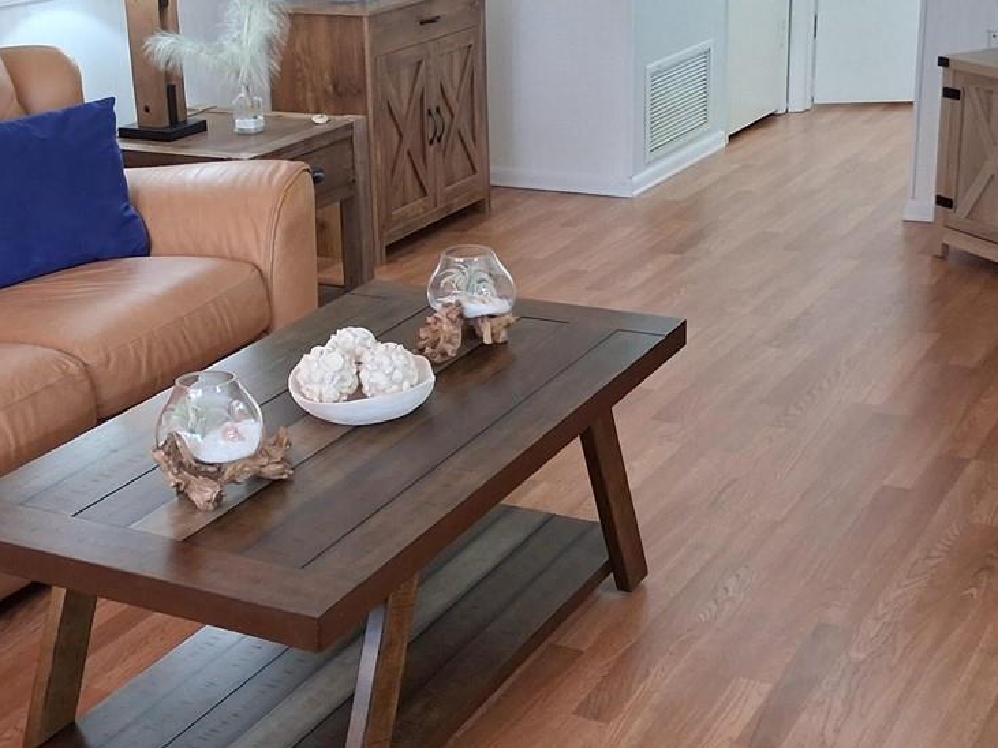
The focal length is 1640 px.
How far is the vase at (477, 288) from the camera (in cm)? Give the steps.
Endpoints: (426, 290), (517, 291)
True size: about 15.9 cm
Apparent size = sqrt((517 - 426)^2 + (291 - 290)^2) = 91 px
Depth = focal length * true size / apparent size = 1640 * 15.9 / 91 = 286.5 cm
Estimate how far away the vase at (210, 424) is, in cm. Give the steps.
Endpoints: (155, 426), (265, 426)
True size: about 15.4 cm
Apparent size = 265 - 155 = 110 px
Depth = focal length * true size / apparent size = 1640 * 15.4 / 110 = 229.6 cm
